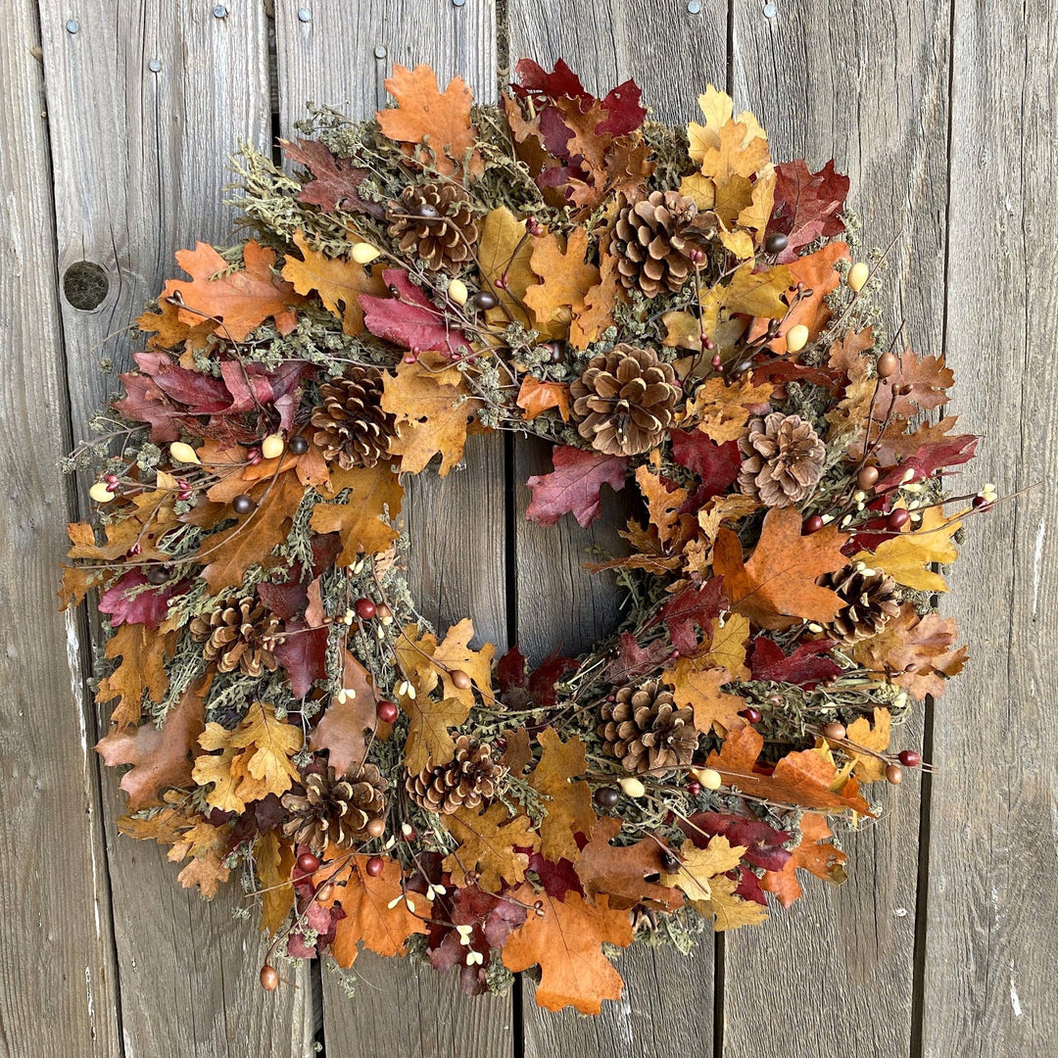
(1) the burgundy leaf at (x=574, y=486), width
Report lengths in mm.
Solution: 50 mm.
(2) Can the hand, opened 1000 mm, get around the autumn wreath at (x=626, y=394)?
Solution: Yes.
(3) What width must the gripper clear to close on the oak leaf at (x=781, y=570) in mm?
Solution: 77 mm.
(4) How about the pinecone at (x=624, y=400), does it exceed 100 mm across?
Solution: No.
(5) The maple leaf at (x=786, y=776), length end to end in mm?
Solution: 99 mm.
